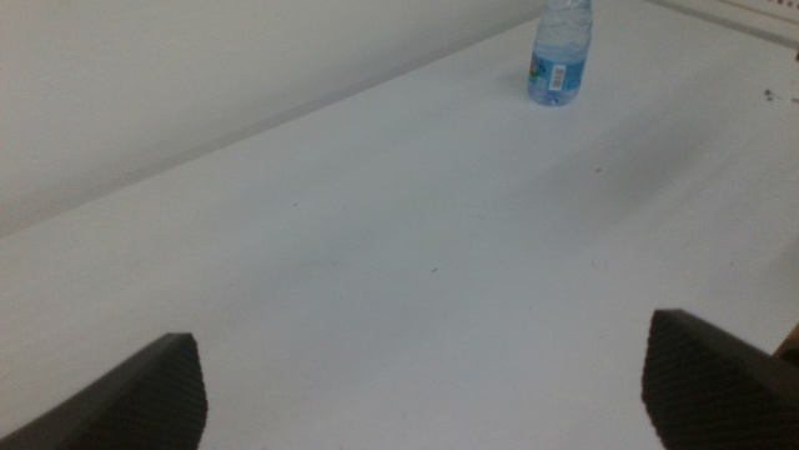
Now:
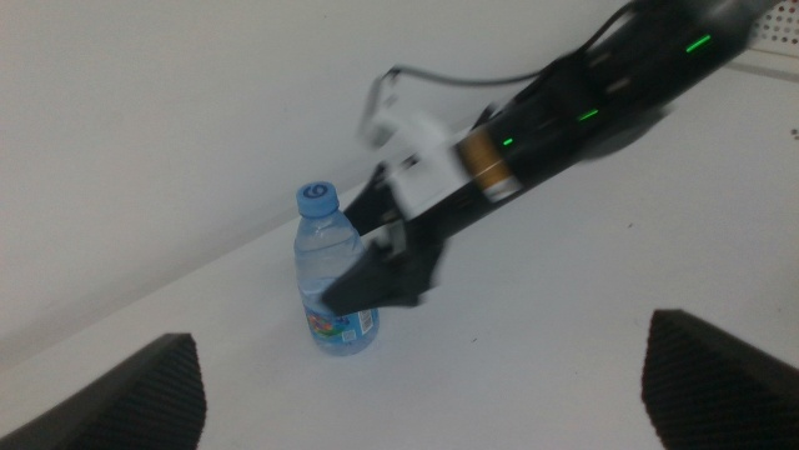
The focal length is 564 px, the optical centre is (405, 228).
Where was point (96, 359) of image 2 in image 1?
[40, 259]
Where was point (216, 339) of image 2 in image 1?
[169, 249]
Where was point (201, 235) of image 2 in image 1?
[158, 142]
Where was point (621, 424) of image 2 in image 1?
[568, 358]
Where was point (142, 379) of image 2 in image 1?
on the gripper
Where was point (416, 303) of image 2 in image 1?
moved
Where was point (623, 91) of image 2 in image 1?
moved
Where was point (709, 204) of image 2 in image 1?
[678, 157]
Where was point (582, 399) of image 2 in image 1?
[533, 333]
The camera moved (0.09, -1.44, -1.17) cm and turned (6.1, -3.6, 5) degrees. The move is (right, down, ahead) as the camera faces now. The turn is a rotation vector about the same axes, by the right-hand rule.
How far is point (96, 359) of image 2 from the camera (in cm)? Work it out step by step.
Same point in image 1: (40, 259)
Lens distortion: small
With the camera's turn undone = (40, 259) rotated by (-6.1, 3.6, -5) degrees = (90, 347)
Shift in y = 347 - 359 = -12 px
Pixels from centre = 347 - 228 = 119 px
Depth = (focal length · move down - pixels from centre · move ahead) / shift = (564 · (-1.44) - 119 · (-1.17)) / (-12) = (-812.16 - (-139.23)) / (-12) = -672.93 / (-12) = 56.1 cm
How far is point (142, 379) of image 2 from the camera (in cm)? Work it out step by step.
Same point in image 1: it moves with the camera, so can't triangulate
Estimated depth ≈ 9.6 cm
